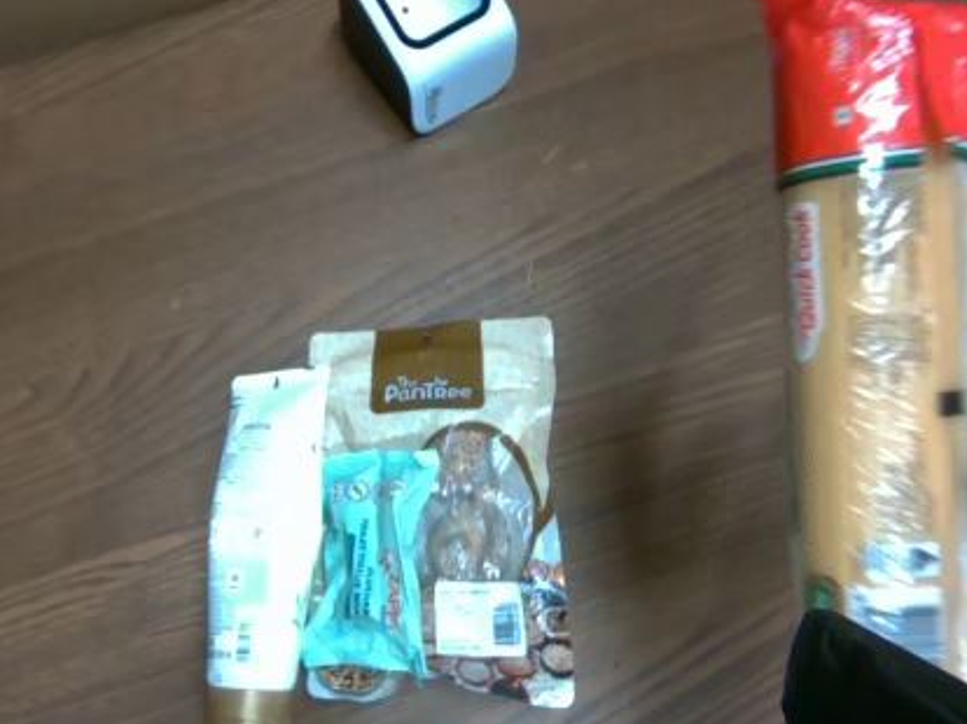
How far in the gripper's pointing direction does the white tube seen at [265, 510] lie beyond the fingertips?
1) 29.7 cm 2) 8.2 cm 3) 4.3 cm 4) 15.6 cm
1)
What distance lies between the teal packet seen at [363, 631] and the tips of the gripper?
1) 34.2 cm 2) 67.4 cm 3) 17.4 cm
1)
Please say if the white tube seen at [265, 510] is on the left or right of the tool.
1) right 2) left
2)
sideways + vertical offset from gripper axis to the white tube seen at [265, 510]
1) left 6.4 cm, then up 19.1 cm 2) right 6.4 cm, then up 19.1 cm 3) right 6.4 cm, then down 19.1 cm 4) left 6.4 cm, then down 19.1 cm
4)
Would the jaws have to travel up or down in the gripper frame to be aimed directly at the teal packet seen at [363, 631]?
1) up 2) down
2)
